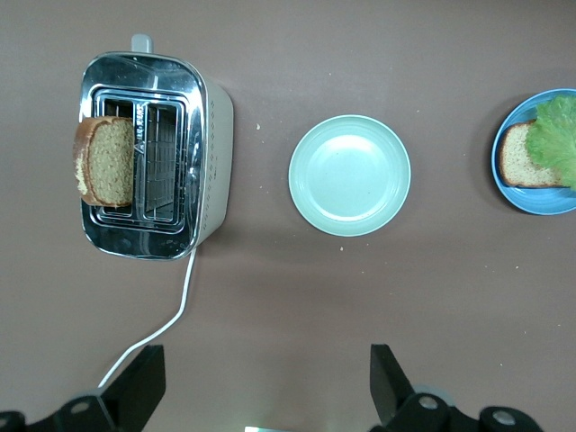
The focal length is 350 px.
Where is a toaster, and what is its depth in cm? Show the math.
Pixel: (181, 112)
Opposite edges: (156, 54), (156, 259)
Size in pixels = 259 - 54 = 205 px
Physical size ≈ 24.4 cm
Depth = focal length · physical size / size in pixels = 350 · 24.4 / 205 = 41.7 cm
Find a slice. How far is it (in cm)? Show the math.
Pixel: (104, 139)
Opposite edges: (101, 205), (104, 116)
Size in pixels = √((104 - 101)² + (205 - 116)²) = 89 px
Physical size ≈ 10.1 cm
Depth = focal length · physical size / size in pixels = 350 · 10.1 / 89 = 39.7 cm
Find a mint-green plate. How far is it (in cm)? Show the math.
Pixel: (348, 175)
Opposite edges: (350, 115), (350, 236)
Size in pixels = 236 - 115 = 121 px
Physical size ≈ 19.8 cm
Depth = focal length · physical size / size in pixels = 350 · 19.8 / 121 = 57.3 cm
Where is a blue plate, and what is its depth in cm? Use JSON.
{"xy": [549, 200], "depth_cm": 57.6}
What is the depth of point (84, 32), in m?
0.565
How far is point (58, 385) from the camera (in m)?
0.694
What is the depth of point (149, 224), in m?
0.433
